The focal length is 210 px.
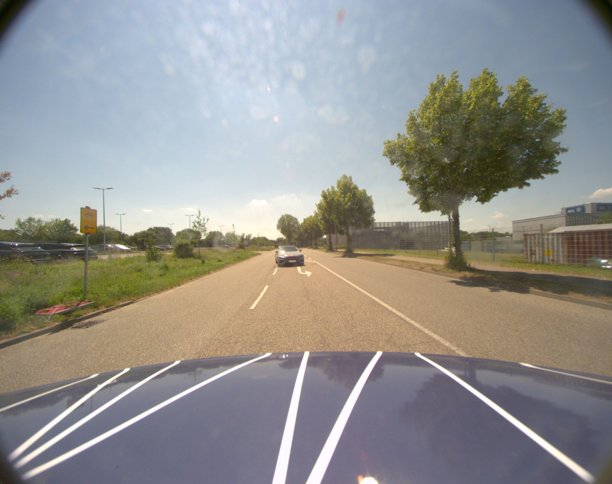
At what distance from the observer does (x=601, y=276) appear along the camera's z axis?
7.90 metres

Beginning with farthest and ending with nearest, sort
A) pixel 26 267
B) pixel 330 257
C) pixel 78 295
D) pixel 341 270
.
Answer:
pixel 330 257 > pixel 341 270 > pixel 26 267 > pixel 78 295

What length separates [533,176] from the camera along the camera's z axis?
21.9 feet

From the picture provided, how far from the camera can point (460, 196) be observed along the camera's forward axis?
976 centimetres

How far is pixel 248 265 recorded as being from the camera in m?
18.4

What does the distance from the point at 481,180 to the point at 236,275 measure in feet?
39.5

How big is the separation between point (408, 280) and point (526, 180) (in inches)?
194

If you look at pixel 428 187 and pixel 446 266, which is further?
pixel 428 187

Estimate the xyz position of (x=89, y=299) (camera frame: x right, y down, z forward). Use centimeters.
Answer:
(-585, 149, 579)

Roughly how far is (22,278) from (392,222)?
67.1 meters

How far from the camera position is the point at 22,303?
4669mm

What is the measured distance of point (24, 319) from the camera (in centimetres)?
455

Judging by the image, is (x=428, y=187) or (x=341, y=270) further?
(x=341, y=270)

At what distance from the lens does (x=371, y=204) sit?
22.7m

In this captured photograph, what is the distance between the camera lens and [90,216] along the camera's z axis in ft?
18.4

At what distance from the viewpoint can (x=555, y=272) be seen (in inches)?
355

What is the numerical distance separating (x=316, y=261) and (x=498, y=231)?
12.6m

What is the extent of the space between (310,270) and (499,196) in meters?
9.50

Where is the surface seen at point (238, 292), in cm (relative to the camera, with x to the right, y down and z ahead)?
(-254, 176, 791)

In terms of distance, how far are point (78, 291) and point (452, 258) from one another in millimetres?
12809

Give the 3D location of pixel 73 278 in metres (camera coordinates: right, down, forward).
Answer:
(-8.94, 1.31, 8.22)

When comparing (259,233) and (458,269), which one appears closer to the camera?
(458,269)

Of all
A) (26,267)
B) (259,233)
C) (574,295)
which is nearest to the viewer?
(574,295)
